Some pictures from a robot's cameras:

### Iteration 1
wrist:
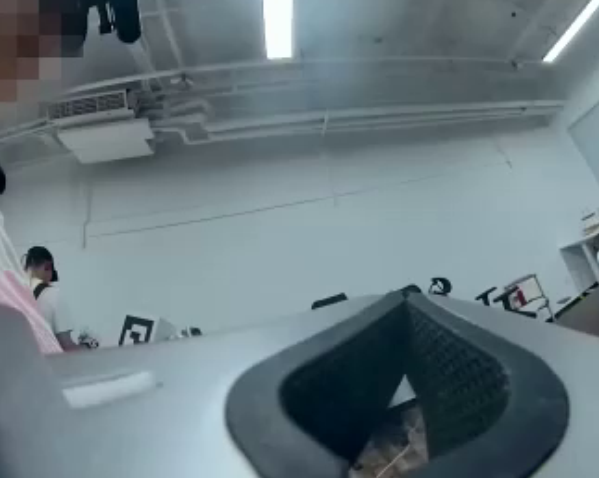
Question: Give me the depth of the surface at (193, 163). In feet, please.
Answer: The surface at (193, 163) sits 10.2 ft from the camera.

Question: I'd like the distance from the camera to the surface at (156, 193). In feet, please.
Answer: The surface at (156, 193) appears at a camera distance of 10.1 ft.


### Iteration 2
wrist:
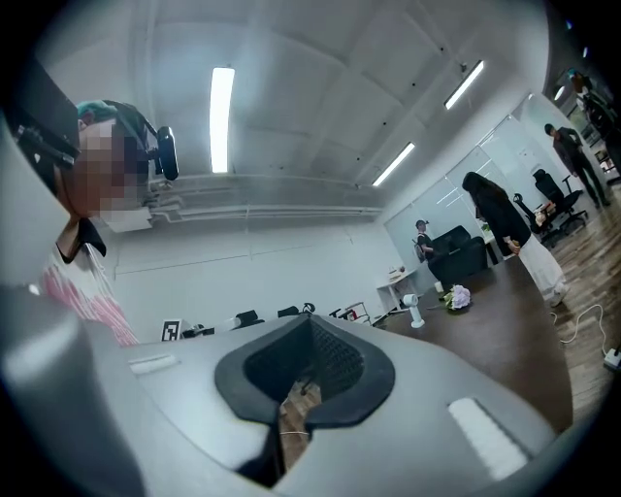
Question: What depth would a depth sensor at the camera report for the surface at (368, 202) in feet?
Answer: The scene depth at the surface at (368, 202) is 14.9 ft.

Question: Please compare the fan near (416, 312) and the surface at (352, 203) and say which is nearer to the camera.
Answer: Depth-wise, of the fan near (416, 312) and the surface at (352, 203), the nearer is the fan near (416, 312).

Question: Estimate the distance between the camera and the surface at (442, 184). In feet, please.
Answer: The camera sees the surface at (442, 184) at a depth of 8.7 ft.

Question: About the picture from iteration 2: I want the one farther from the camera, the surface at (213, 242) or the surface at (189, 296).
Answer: Checking the surface at (213, 242) against the surface at (189, 296), the farther from the camera turns out to be the surface at (213, 242).


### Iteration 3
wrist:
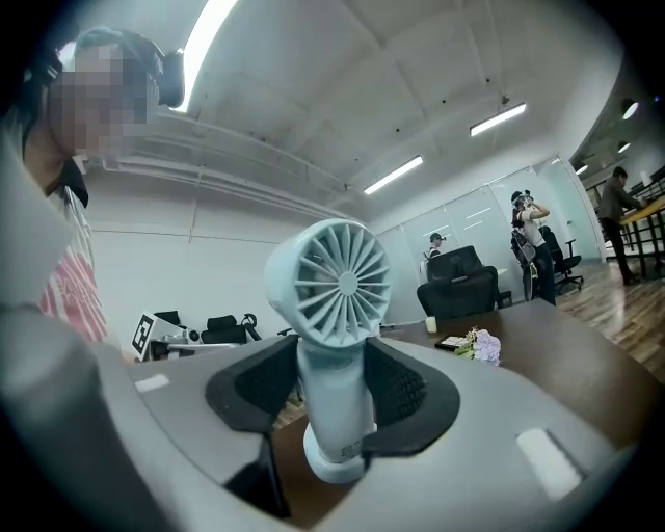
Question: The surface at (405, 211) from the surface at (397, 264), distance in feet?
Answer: A string stretched from the surface at (405, 211) to the surface at (397, 264) would measure 4.3 ft.

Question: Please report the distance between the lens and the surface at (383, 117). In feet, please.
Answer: In this image, the depth of the surface at (383, 117) is roughly 7.2 ft.

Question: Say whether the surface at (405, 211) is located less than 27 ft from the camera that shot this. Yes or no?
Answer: Yes.

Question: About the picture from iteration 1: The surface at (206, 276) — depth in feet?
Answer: The surface at (206, 276) sits 9.3 ft from the camera.


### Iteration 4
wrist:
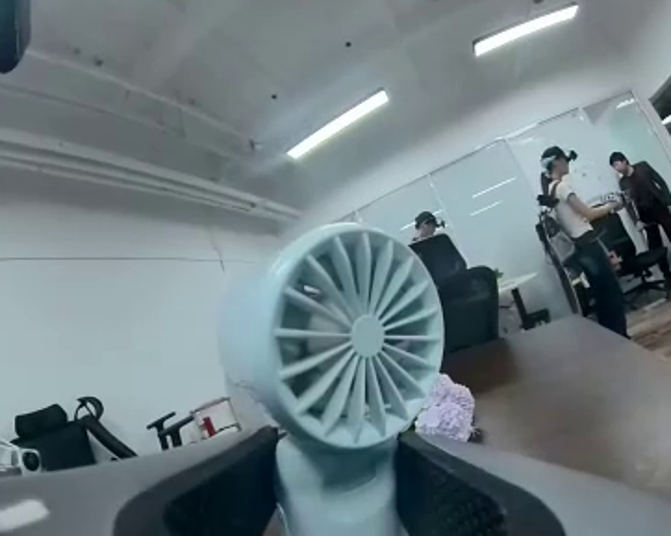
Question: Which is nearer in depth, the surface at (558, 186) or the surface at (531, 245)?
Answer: The nearer to the camera, of the surface at (558, 186) and the surface at (531, 245), is the surface at (558, 186).

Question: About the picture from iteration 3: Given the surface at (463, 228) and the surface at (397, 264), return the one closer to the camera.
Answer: For the surface at (463, 228) versus the surface at (397, 264), closer to the camera is the surface at (463, 228).

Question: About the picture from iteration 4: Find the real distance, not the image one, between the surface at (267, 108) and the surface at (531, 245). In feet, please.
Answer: In the real scene, the surface at (267, 108) and the surface at (531, 245) are separated by 11.9 ft, point to point.

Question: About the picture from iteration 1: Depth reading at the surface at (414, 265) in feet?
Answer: The surface at (414, 265) sits 8.9 ft from the camera.

